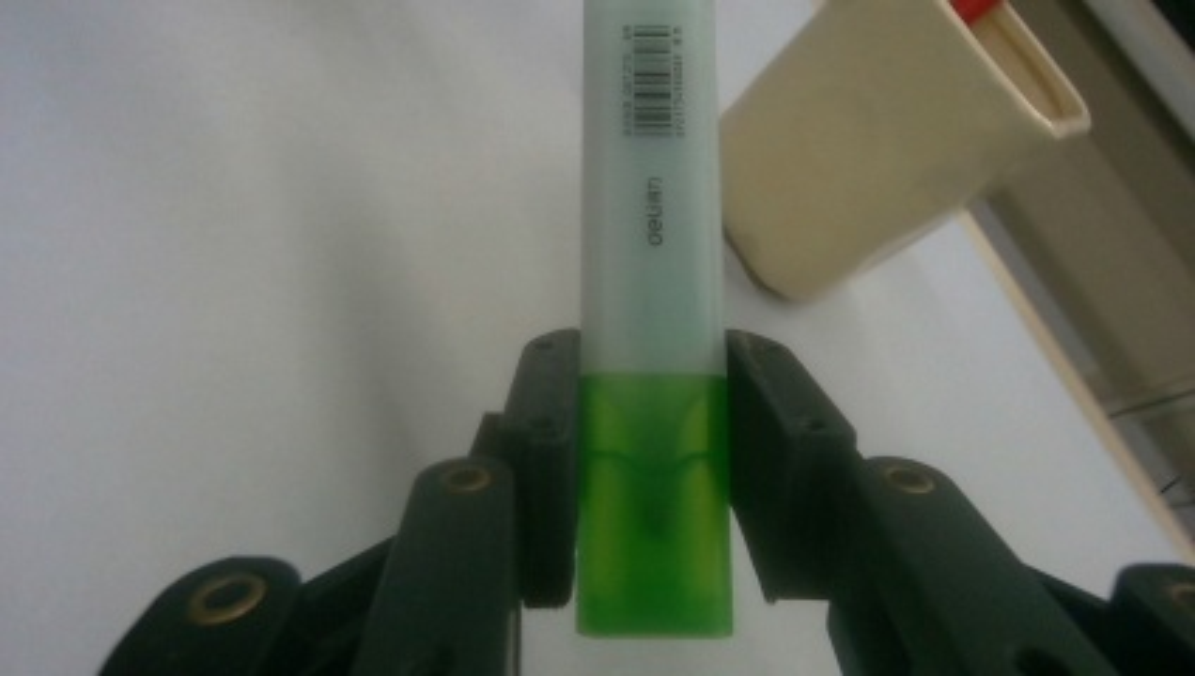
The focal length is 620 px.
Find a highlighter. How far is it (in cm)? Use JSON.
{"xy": [652, 542], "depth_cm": 7.6}
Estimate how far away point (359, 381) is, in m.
0.15
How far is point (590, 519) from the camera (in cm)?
7.9
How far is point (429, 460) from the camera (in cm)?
15.5
